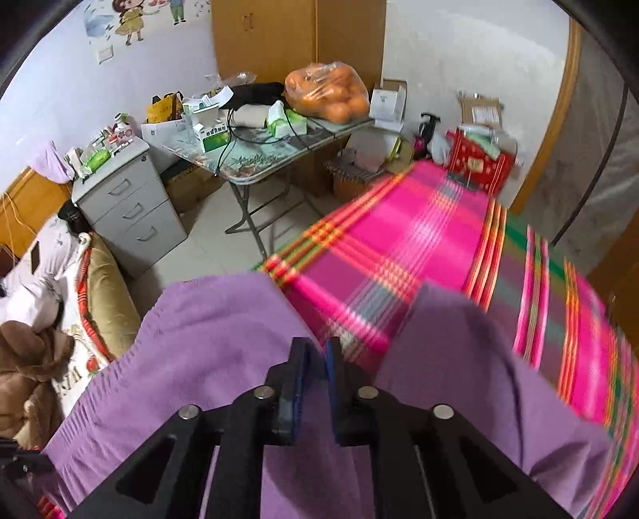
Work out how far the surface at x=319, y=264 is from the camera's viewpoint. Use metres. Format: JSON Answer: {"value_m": 0.20}
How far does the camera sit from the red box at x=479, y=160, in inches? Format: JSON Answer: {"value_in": 31}
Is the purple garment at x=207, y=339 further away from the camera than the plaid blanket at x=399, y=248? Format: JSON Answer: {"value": false}
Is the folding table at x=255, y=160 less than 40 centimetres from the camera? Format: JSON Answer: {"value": false}
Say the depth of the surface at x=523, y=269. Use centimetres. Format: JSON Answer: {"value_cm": 20}
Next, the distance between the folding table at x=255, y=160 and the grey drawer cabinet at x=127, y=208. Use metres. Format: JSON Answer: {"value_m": 0.74}
